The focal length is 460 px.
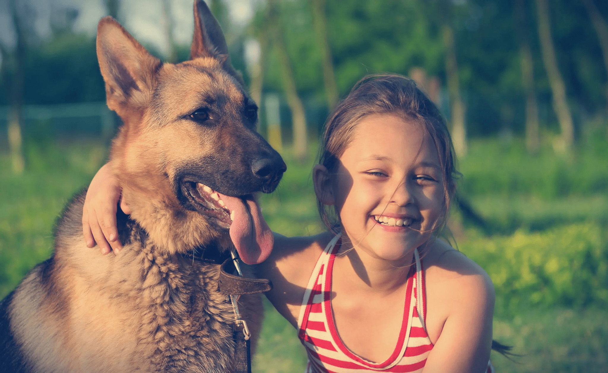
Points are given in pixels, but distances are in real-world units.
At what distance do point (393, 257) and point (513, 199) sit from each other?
29.4ft

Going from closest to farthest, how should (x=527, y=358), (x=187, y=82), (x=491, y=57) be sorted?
(x=187, y=82) < (x=527, y=358) < (x=491, y=57)

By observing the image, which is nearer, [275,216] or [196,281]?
[196,281]

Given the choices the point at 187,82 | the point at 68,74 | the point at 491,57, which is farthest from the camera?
the point at 491,57

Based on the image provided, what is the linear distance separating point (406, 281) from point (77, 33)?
1159 inches

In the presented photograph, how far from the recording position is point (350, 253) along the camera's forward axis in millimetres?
2322

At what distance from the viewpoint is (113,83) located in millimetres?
2309

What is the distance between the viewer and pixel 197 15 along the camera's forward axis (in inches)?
101

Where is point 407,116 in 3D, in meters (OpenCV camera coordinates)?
(0.48, -0.32, 2.11)

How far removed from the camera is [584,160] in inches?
479

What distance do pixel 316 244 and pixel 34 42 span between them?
18494mm

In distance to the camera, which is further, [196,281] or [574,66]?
[574,66]

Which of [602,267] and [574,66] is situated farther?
[574,66]

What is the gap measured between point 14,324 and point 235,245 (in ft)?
3.81

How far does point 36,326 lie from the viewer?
2.09m

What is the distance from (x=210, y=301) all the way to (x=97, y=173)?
0.90 m

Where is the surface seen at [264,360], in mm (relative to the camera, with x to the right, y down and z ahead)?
(-307, 1335, 3529)

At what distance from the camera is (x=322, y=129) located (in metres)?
2.59

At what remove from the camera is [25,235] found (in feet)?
20.1

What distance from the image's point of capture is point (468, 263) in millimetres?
2215

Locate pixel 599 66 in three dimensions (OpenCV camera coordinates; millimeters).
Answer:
(17099, -6938, 26609)

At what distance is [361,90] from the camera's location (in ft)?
7.92

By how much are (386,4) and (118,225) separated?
29.5 meters
